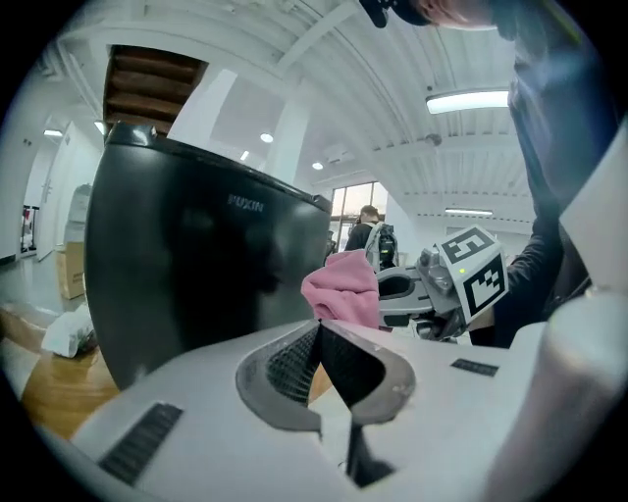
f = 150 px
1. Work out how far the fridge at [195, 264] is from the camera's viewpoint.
167 mm.
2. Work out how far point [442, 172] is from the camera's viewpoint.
2152 mm.
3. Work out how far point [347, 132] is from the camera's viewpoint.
1714 mm.
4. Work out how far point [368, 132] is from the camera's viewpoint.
1845 mm.
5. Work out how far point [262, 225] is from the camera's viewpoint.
225 mm.
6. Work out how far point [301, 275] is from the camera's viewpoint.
304 mm.
